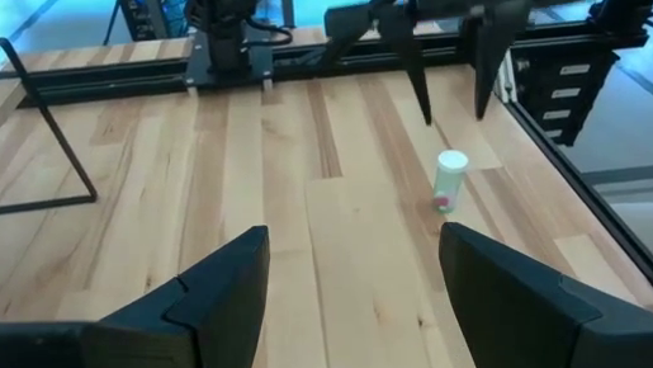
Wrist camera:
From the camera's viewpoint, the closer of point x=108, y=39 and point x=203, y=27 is point x=203, y=27.
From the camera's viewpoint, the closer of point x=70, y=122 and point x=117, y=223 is point x=117, y=223.
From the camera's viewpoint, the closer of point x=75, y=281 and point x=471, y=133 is point x=75, y=281.
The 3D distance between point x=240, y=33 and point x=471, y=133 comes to 33.7 centimetres.
